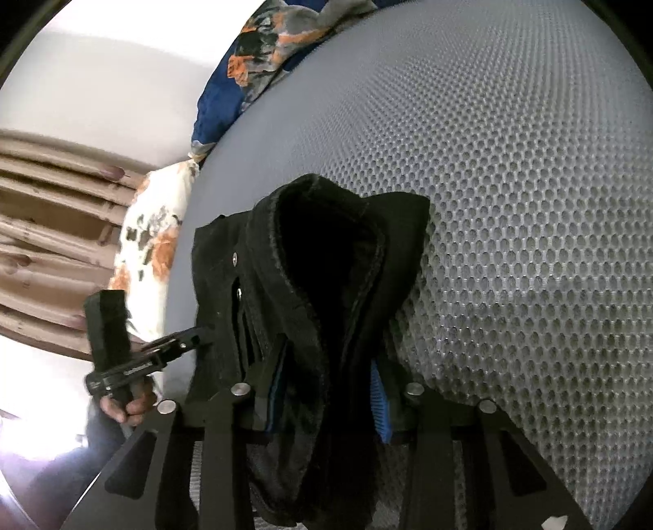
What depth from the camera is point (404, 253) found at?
0.347 ft

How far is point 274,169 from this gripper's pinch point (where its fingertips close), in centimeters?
19.3

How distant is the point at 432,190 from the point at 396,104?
7.7 cm

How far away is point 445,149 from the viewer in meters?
0.105

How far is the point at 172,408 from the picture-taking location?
0.207 feet

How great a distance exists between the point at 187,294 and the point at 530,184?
484 mm

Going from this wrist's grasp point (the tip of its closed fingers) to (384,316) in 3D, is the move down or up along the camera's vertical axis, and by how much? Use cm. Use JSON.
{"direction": "up", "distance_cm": 1.9}

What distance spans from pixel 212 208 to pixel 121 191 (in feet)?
2.809

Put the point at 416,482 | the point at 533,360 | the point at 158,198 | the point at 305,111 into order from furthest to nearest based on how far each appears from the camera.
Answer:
the point at 158,198, the point at 305,111, the point at 533,360, the point at 416,482

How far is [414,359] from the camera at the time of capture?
100mm

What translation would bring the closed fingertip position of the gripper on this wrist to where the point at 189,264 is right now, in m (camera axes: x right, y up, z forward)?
(-0.273, 0.060, 0.326)

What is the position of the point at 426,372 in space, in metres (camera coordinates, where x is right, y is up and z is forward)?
(0.042, -0.040, 0.093)

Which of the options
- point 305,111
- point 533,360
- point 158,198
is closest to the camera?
point 533,360

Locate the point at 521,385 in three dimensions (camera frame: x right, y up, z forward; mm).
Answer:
(71, -39, 63)

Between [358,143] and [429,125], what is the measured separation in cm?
5.3

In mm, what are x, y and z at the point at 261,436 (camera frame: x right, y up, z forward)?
(-18, -47, 61)

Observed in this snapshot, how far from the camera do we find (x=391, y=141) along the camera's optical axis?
0.132 m

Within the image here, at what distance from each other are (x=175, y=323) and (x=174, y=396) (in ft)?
0.547

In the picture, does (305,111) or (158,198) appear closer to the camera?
(305,111)

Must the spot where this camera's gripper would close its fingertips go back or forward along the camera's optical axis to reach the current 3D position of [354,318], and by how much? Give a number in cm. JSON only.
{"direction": "back", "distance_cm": 2.7}

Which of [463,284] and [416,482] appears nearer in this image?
[416,482]

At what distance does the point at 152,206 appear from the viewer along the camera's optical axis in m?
0.692

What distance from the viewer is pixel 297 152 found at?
0.703 feet

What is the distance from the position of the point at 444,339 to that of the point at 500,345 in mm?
24

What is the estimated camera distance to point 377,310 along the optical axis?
0.104 meters

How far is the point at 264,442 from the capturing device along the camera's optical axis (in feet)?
0.201
